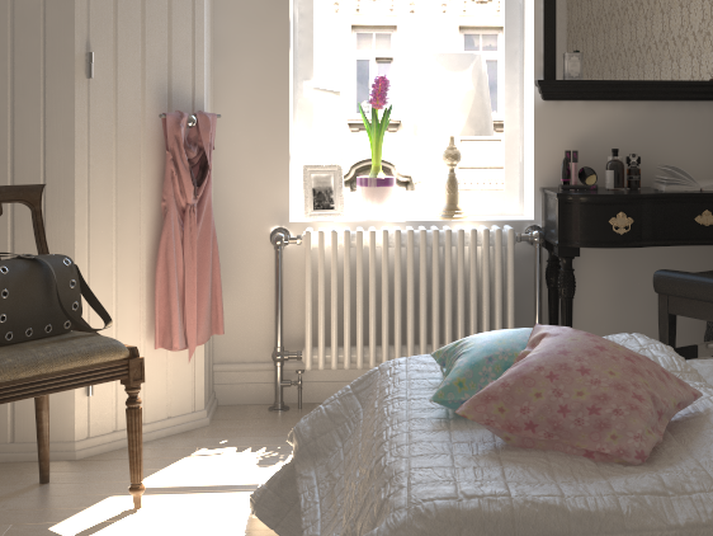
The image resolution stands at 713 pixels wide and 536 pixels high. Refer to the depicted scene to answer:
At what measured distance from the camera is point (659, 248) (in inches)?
173

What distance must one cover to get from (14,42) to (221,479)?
4.98 feet

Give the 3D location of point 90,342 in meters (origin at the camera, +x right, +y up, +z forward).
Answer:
(-0.73, -0.20, 3.21)

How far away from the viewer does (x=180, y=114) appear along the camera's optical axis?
3.87 meters

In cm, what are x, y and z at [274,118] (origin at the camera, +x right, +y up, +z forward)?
(-31, 57, 431)

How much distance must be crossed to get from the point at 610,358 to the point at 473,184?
259 cm

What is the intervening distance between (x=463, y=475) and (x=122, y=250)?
7.29ft

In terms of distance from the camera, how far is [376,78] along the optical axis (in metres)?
4.39

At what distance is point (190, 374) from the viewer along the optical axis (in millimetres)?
4099

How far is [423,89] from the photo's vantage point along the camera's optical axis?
430 cm

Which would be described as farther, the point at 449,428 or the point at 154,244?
the point at 154,244

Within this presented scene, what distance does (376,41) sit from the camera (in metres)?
4.52

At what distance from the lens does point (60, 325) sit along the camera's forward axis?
3.26 m

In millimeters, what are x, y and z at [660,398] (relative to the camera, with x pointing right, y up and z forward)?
(553, -236, 2044)

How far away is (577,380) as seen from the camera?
79.4 inches

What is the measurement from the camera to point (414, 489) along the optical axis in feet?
5.98

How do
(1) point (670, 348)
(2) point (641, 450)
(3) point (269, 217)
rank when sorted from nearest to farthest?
1. (2) point (641, 450)
2. (1) point (670, 348)
3. (3) point (269, 217)

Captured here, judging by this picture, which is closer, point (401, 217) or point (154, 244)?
point (154, 244)

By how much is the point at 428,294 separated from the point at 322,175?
62 cm

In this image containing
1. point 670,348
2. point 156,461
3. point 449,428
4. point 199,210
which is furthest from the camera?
point 199,210

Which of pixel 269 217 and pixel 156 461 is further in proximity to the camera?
pixel 269 217

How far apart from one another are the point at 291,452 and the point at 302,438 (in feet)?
3.48

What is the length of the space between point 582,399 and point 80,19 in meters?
2.33
